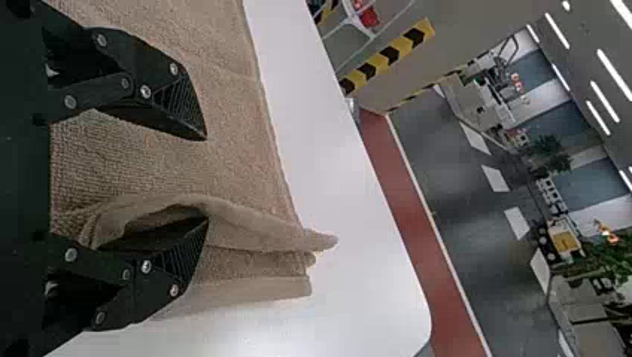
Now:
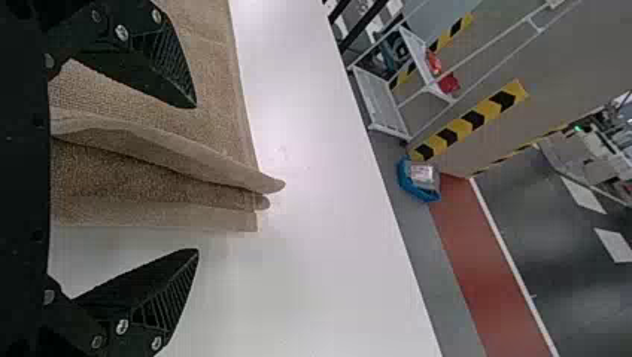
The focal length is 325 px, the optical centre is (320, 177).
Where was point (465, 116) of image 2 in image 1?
[383, 51]
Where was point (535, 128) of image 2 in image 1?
[440, 67]
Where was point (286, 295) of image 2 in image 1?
[260, 70]
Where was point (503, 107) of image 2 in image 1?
[414, 44]
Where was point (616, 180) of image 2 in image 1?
[500, 128]
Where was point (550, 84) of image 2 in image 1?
[453, 23]
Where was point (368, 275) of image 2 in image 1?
[312, 84]
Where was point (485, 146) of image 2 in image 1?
[399, 82]
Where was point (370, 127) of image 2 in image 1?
hidden
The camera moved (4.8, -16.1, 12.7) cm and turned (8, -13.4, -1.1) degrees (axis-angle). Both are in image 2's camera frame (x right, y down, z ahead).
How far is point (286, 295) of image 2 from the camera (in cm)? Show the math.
Match in image 1: (260, 70)
Lens distortion: small
With the camera's turn undone = (260, 70) rotated by (-8, 13.4, 1.1) degrees = (339, 119)
Disparity in y = 119 − 295 = -176 px
Pixels from centre = 119 − 177 = -58 px
Depth = (focal length × move down − pixels from centre × move ahead) / disparity = (325 × (-16.1) − (-58) × 12.7) / (-176) = (-5232.5 − (-736.6)) / (-176) = -4495.9 / (-176) = 25.5 cm
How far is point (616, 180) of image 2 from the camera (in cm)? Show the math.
Match in image 1: (500, 128)
Lens distortion: small
With the camera's turn undone = (500, 128) rotated by (-8, 13.4, 1.1) degrees = (614, 174)
Disparity in y = 174 − 180 = -6 px, too small to triangulate
Depth by eye ≈ 915.9 cm
